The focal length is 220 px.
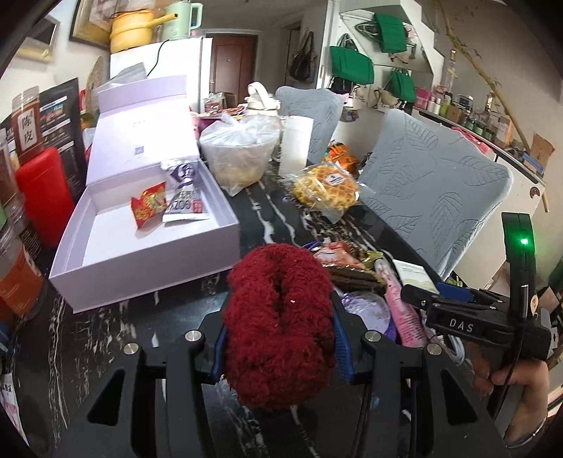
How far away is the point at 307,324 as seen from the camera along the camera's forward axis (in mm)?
85

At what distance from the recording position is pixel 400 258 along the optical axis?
0.914 ft

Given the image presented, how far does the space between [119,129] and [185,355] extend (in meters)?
0.46

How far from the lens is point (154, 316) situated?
17.7 centimetres

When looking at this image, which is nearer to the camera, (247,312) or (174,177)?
(247,312)

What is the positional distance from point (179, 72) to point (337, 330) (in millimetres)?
1134

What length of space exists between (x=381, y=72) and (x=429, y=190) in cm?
216.6

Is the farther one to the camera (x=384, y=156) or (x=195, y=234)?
(x=384, y=156)

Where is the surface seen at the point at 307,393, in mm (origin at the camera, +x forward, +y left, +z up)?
(71, -11, -63)

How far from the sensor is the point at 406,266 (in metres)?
0.25

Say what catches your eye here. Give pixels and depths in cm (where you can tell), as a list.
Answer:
- dark marbled table (106, 335): 14.6 cm
- red snack packet (148, 208): 25.6 cm
- bagged bowl (243, 152): 32.6 cm
- silver sachet (185, 197): 28.5 cm
- red fuzzy scrunchie (278, 317): 8.7 cm
- open lavender box (148, 243)

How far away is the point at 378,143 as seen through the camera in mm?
582

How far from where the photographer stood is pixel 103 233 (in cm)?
25.0

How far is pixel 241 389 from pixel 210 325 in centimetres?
3.1

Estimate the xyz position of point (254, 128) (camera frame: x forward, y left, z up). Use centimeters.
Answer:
(35.3, 4.6, 19.8)

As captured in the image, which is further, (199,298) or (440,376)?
(199,298)

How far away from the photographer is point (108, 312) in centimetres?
16.6

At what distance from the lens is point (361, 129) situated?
202.8 cm
